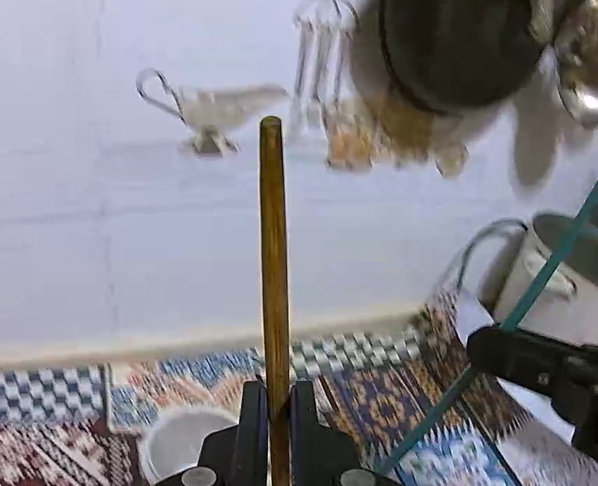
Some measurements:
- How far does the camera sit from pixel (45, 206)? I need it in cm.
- Its depth is about 34.2 centimeters.
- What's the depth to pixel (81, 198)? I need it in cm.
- Its depth is about 35.4 centimeters.
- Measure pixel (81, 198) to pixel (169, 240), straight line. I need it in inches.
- Straight line: 3.8 inches.
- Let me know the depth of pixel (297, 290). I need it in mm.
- That's 501 millimeters.
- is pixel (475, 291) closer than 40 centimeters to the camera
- no
